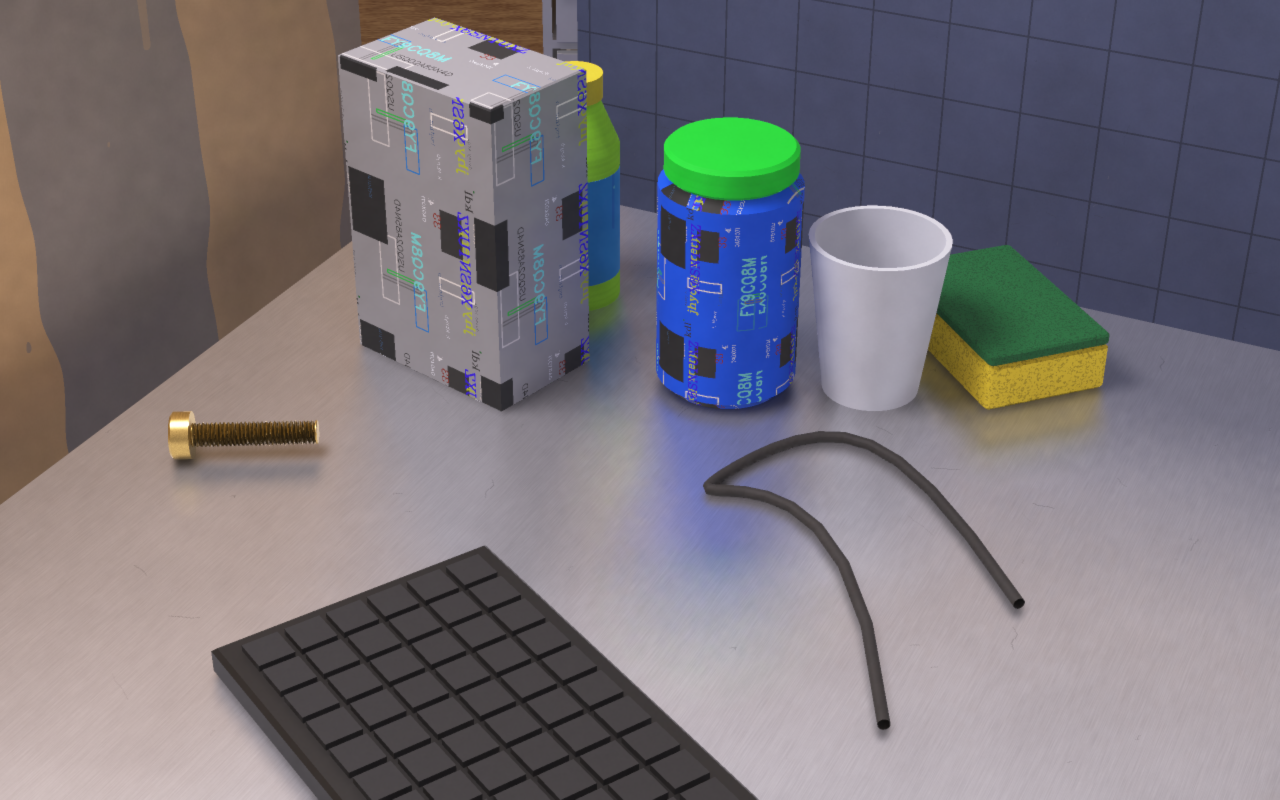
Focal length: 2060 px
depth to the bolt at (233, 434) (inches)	38.3
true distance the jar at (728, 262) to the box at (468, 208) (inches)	4.9
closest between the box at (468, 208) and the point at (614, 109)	box at (468, 208)
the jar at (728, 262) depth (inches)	38.2
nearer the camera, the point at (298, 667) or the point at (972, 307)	point at (298, 667)
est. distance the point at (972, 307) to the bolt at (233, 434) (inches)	14.7
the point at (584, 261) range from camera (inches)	40.3
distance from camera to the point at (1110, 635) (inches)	34.1
